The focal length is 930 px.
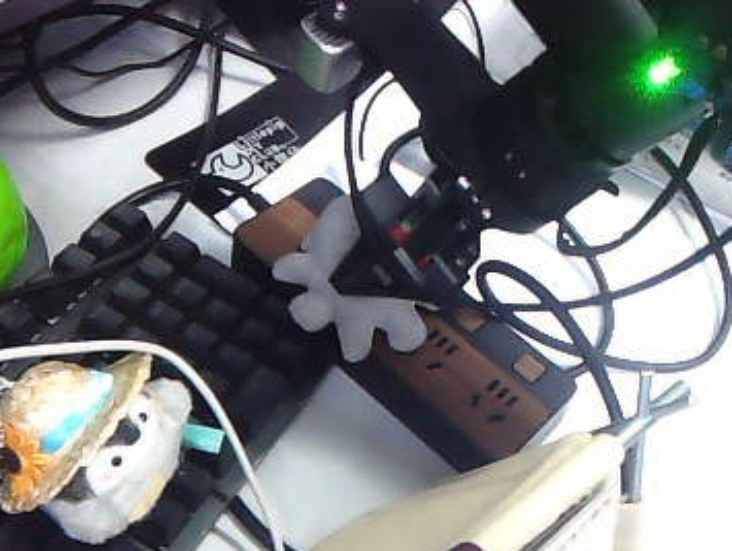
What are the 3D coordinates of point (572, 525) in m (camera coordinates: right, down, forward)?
(0.069, 0.083, 0.304)

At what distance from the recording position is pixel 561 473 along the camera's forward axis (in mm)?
303

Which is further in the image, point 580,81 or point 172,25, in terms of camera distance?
point 172,25

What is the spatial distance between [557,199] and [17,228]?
24.7 centimetres

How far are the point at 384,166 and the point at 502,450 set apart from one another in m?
0.23

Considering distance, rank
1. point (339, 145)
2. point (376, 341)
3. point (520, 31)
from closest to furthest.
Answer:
point (376, 341)
point (339, 145)
point (520, 31)

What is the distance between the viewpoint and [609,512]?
32.1cm

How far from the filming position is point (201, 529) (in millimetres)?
408

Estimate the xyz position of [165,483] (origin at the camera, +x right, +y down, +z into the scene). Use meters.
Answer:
(-0.079, 0.083, 0.376)

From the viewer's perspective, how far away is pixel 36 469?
0.34 m

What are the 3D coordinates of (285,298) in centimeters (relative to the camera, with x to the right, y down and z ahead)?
(-4.1, 1.2, 48.0)

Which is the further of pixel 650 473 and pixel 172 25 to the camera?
pixel 172 25

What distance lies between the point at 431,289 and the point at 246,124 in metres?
0.27

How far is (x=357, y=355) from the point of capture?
1.516 ft

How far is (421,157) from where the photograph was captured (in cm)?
62.6

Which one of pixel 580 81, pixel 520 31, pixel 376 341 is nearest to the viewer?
pixel 580 81

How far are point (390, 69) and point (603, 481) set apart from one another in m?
0.19

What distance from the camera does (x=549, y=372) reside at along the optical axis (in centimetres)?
48.4

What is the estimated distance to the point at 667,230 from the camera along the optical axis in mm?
628

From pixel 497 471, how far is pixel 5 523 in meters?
0.19

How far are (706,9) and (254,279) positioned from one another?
282mm

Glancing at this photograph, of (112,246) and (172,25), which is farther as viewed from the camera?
(172,25)

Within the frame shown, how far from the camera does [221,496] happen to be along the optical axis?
1.360 feet
